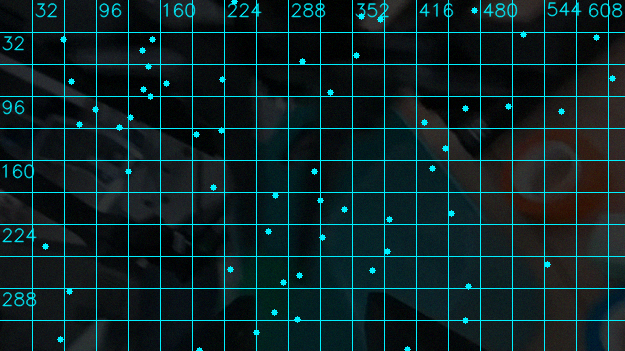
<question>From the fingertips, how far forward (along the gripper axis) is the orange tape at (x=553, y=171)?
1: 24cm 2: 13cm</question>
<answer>1: 24cm</answer>
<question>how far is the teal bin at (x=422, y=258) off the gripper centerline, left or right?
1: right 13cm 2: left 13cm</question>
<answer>1: right 13cm</answer>
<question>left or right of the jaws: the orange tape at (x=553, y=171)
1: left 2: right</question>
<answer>2: right</answer>
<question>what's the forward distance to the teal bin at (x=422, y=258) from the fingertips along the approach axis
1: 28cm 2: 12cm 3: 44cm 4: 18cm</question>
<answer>1: 28cm</answer>
